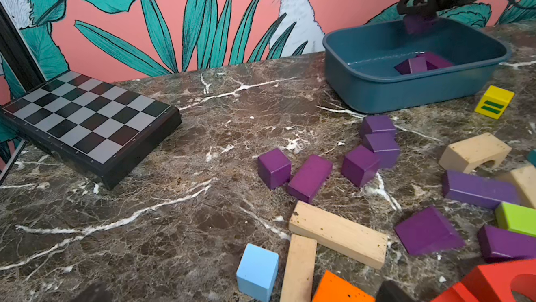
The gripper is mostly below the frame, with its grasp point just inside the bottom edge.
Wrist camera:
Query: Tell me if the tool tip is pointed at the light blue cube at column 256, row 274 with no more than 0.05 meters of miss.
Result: No.
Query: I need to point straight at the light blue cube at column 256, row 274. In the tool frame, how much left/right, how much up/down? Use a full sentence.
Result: To center the light blue cube at column 256, row 274 on the tool axis, the gripper moves 0.014 meters right and 0.106 meters down.
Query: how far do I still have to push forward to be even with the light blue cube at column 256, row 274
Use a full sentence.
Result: The forward distance from the fingertips along the tool axis to the light blue cube at column 256, row 274 is 0.092 meters.
